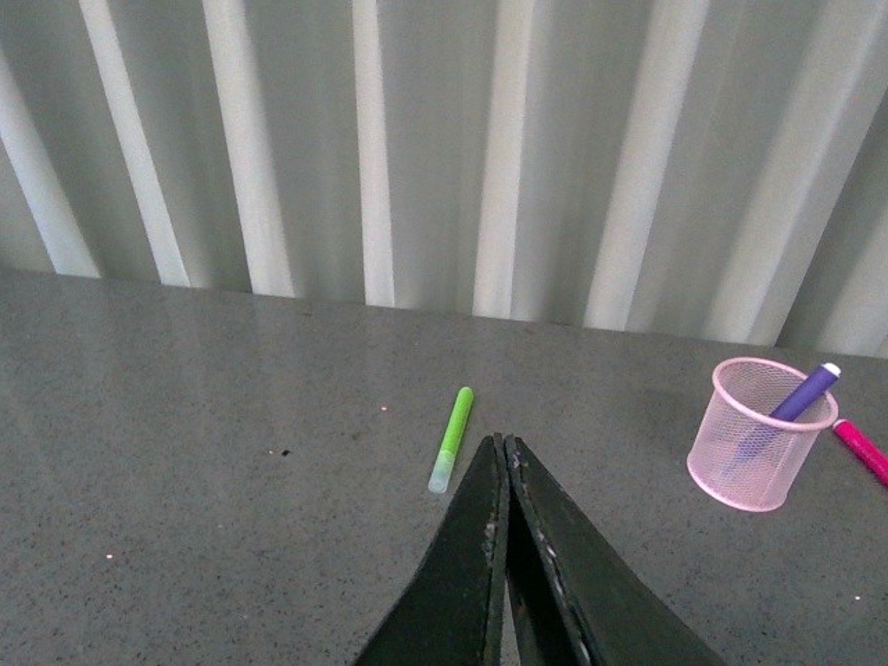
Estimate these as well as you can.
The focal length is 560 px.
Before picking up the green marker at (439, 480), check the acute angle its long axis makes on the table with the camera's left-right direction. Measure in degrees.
About 77°.
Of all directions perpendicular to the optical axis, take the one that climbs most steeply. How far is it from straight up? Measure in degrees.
About 30°.
